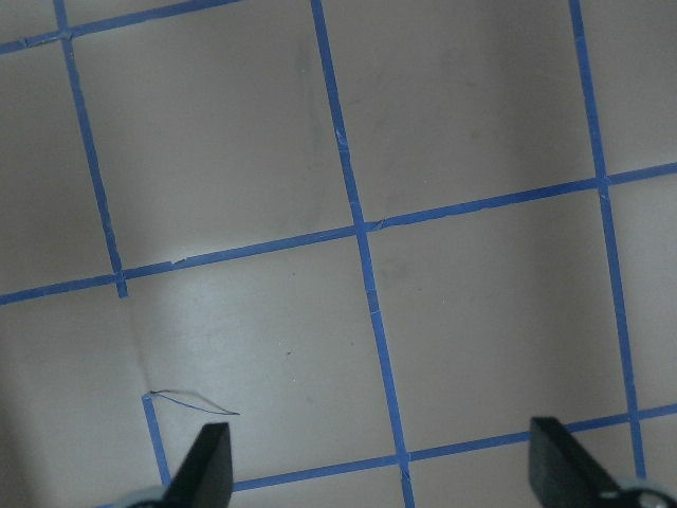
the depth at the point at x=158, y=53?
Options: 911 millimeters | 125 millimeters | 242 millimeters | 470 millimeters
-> 470 millimeters
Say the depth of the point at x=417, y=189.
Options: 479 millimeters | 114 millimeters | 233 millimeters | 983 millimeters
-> 479 millimeters
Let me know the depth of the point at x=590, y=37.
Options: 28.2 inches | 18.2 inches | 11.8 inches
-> 18.2 inches
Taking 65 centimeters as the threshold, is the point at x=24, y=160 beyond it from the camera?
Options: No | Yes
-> No
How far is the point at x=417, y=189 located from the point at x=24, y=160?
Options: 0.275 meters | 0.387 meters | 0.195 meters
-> 0.387 meters
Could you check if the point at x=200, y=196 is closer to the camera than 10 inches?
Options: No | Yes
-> No
